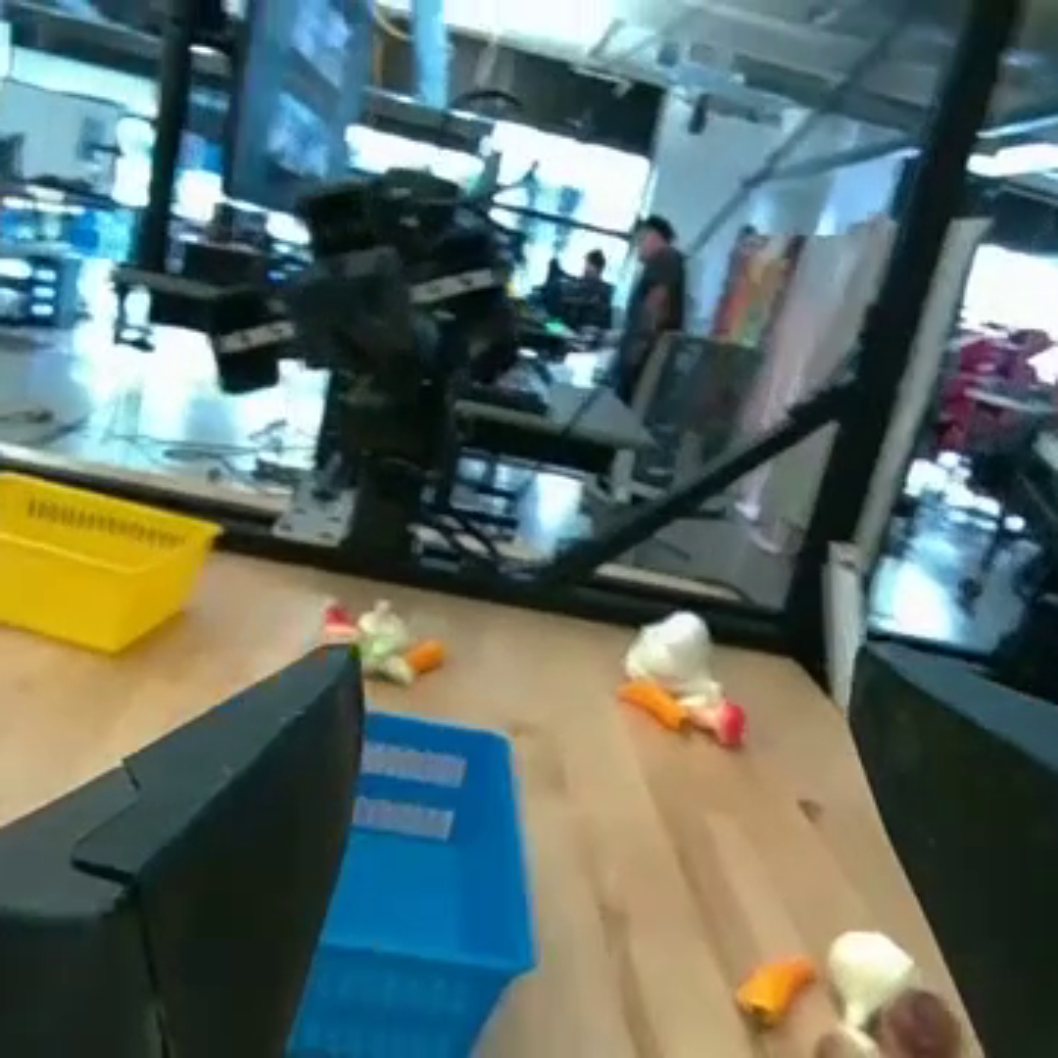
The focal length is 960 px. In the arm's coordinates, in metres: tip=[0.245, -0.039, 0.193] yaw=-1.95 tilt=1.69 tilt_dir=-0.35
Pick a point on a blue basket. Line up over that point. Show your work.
Blue basket: pixel (412, 980)
Spot straight below the gripper: below the image
Gap right in the image ≈ -0.009 m
Gap up in the image ≈ 0.147 m
Image right, in the arm's axes = (cos(yaw), sin(yaw)) = (cos(-1.95), sin(-1.95)) = (-0.370, -0.929)
Image up, in the arm's axes = (-sin(yaw), cos(yaw)) = (0.929, -0.370)
Move = gap right × image right + gap up × image up = -0.009 × (-0.370, -0.929) + 0.147 × (0.929, -0.370) = (0.140, -0.046) m
Target = tip + move = (0.245, -0.039) + (0.140, -0.046) = (0.385, -0.085) m
Distance to move = √(0.140² + (-0.046)²) = 0.147 m
Lined up before the move (within 0.02 m)? 0.147 ≥ 0.02, so no
